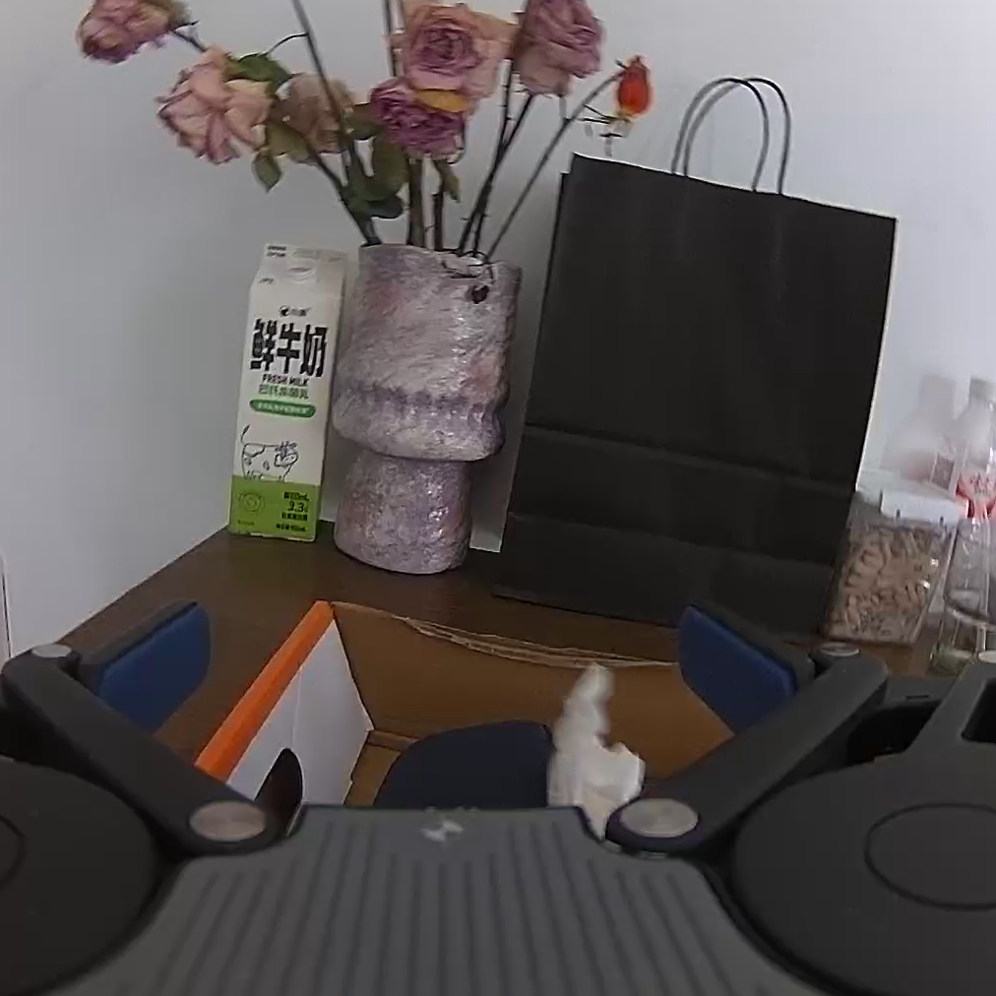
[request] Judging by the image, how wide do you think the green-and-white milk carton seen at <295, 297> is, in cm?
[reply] 7.1 cm
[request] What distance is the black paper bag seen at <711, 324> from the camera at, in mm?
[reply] 498 mm
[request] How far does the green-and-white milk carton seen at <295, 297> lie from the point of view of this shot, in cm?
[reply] 55.5 cm
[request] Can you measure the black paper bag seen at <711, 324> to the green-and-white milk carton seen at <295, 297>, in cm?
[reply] 31.1 cm
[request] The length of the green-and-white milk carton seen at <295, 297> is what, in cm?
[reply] 23.5 cm
